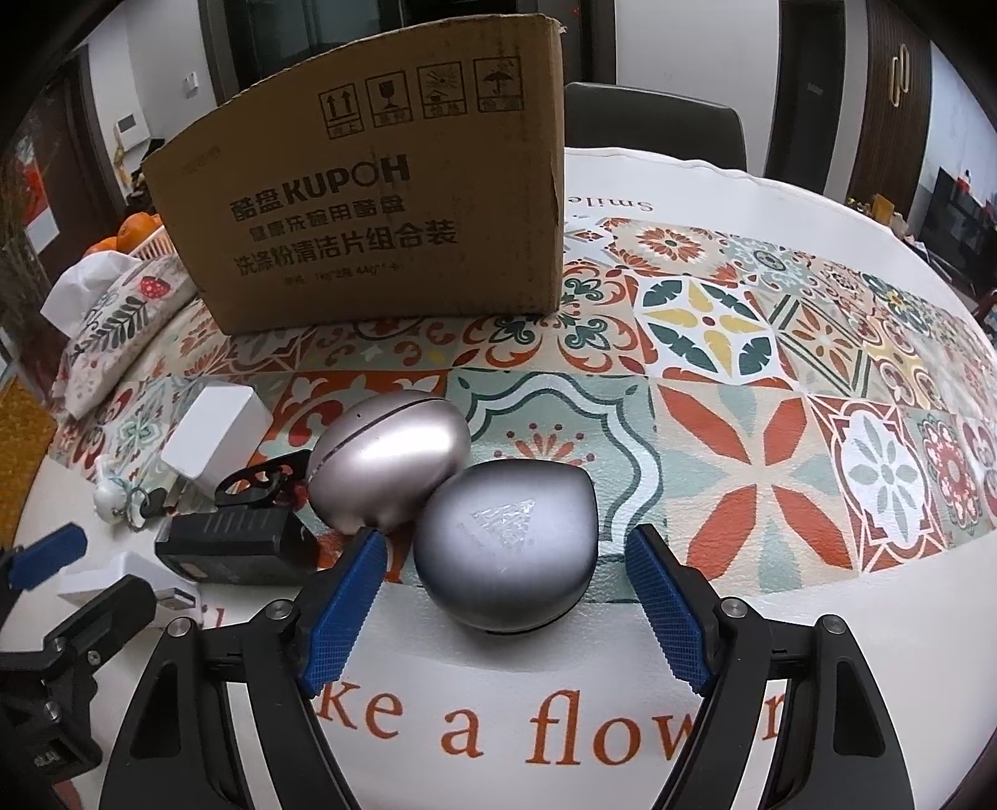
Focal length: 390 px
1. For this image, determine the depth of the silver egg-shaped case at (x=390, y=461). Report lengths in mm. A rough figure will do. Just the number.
117
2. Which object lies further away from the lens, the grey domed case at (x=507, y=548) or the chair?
chair
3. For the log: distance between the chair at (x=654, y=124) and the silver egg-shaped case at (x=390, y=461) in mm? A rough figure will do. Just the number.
758
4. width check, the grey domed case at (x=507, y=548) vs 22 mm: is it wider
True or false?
true
